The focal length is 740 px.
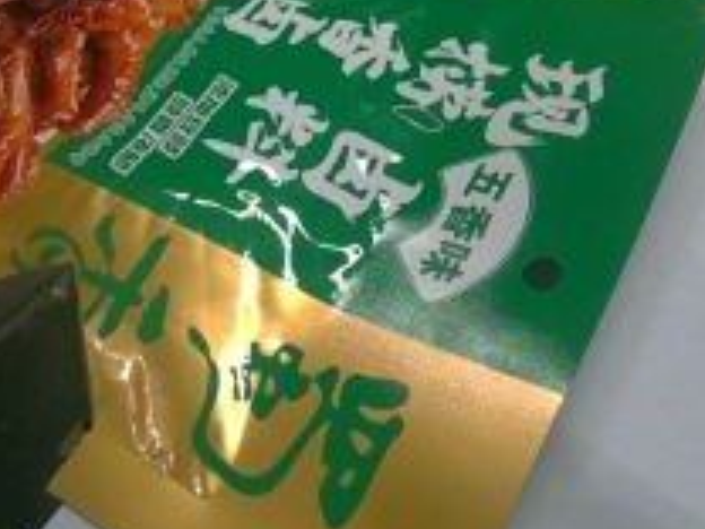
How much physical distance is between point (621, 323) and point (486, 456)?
4.2cm

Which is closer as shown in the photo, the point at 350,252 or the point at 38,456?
the point at 38,456

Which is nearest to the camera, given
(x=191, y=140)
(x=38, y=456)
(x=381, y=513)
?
(x=38, y=456)

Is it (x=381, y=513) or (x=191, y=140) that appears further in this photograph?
(x=191, y=140)

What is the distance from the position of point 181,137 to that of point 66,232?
1.36 inches

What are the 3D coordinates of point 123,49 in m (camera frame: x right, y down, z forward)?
(-0.061, -0.057, 0.196)

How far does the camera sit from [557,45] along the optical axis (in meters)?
0.172

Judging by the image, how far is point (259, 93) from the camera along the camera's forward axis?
0.181 metres

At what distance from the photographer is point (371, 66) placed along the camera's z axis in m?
0.181

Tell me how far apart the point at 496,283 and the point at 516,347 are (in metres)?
0.014

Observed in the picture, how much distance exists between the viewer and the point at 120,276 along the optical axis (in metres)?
0.159

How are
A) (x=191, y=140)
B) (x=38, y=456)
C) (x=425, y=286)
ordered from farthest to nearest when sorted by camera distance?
(x=191, y=140), (x=425, y=286), (x=38, y=456)

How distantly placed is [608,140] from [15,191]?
0.136 m

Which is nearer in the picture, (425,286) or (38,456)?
(38,456)

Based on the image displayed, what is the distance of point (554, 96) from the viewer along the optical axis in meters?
0.164

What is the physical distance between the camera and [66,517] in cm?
14.0

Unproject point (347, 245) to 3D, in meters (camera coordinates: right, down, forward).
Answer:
(-0.001, -0.004, 0.156)

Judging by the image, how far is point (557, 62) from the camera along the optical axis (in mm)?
169

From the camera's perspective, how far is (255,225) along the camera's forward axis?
0.161m

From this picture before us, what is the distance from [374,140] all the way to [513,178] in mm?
34

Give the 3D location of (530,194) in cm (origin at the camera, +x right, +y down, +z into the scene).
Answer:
(3.7, -1.5, 15.2)

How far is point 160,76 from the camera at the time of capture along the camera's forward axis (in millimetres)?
189
